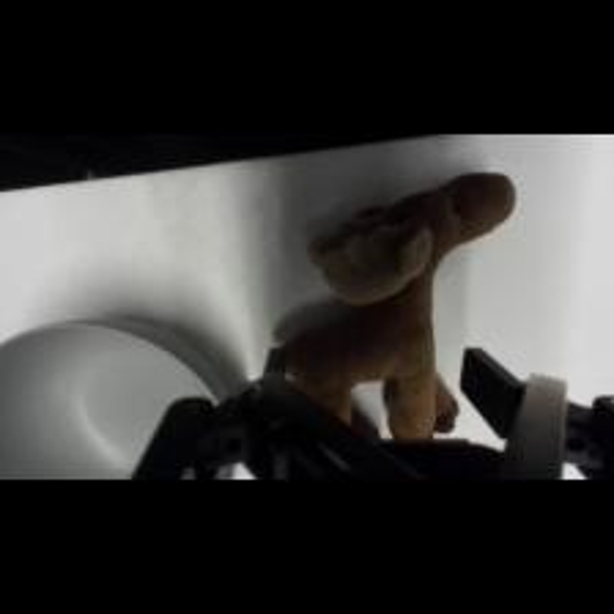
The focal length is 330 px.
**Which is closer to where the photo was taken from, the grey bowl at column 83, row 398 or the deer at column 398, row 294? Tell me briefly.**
The deer sits closer.

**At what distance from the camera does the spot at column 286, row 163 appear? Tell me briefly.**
Roughly 22.0 centimeters.

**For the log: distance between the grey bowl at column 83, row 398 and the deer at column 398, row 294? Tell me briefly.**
Approximately 25.1 centimeters.

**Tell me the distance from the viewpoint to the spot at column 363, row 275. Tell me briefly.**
18.6 centimeters or so.

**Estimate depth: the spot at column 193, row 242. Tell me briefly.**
I'd estimate 23.3 centimeters.

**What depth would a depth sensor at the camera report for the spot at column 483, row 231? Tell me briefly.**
About 19.8 centimeters.

